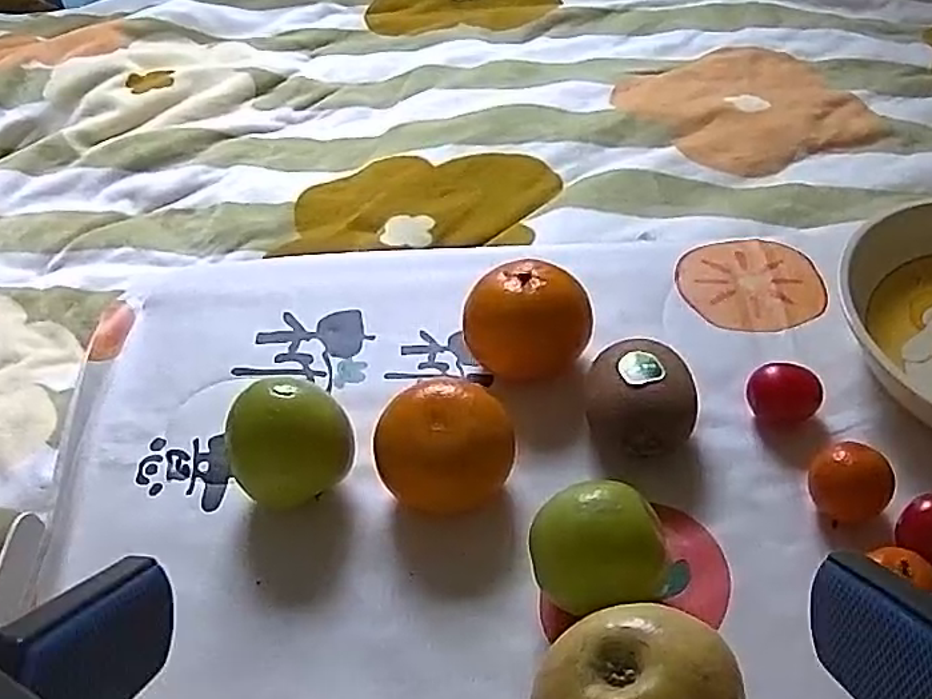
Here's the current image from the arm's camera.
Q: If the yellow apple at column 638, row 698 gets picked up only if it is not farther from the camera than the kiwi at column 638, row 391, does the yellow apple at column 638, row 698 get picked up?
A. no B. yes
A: B
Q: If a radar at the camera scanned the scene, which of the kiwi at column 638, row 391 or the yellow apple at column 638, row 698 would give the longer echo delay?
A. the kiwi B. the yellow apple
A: A
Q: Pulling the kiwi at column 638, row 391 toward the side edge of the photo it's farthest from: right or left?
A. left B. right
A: A
